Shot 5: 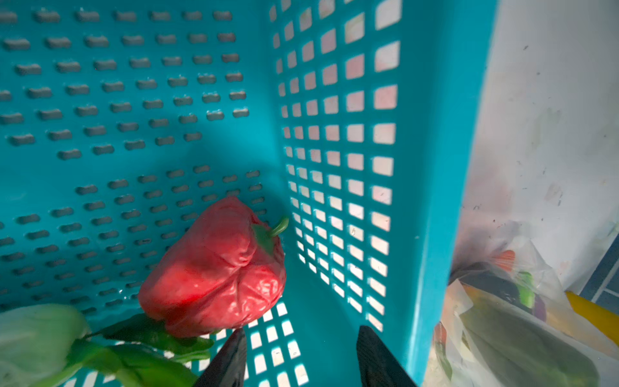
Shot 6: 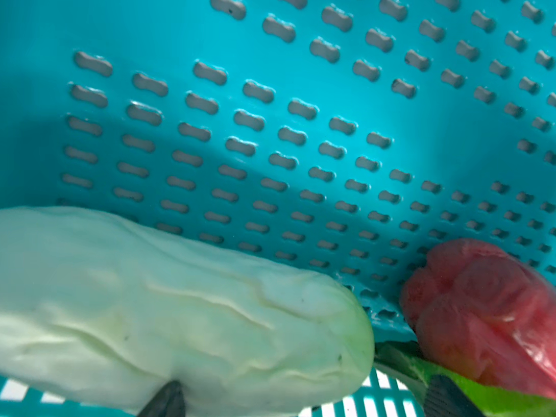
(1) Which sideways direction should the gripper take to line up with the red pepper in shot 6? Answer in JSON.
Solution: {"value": "right"}
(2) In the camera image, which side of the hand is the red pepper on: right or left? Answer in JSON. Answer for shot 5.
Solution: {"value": "left"}
